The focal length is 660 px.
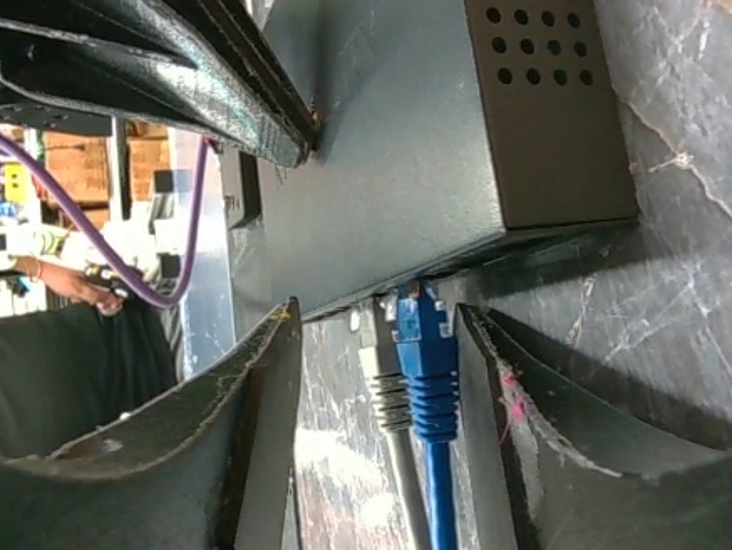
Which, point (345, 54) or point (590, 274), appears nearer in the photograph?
point (590, 274)

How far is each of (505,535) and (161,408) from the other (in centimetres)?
4.9

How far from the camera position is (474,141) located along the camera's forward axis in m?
0.096

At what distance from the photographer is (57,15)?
0.505 feet

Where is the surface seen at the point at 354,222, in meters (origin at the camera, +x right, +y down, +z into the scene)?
(-0.003, -0.012, 0.150)

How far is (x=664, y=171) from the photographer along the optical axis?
9.4 centimetres

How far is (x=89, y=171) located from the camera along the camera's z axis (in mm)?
3045

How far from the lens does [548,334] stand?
126 millimetres

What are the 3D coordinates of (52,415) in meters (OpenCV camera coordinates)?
(-0.425, 0.189, 0.916)

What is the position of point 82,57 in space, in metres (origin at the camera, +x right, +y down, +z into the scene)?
(-0.075, -0.058, 0.172)

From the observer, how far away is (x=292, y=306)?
149 millimetres

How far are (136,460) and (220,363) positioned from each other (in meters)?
0.041

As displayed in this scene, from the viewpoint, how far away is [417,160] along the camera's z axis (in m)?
0.116

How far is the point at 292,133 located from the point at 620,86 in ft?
0.287

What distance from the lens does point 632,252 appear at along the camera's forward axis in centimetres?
10.3

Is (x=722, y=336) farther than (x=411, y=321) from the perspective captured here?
No

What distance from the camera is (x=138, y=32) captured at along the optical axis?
155 millimetres

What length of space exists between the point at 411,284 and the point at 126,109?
0.092 metres

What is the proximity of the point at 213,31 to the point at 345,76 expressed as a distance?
0.106 feet

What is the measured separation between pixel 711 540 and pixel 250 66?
0.466ft

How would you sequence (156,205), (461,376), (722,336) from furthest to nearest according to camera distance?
(156,205)
(461,376)
(722,336)

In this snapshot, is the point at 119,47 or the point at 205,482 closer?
the point at 205,482

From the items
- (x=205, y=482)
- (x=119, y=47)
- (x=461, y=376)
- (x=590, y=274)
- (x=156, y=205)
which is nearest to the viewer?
(x=205, y=482)
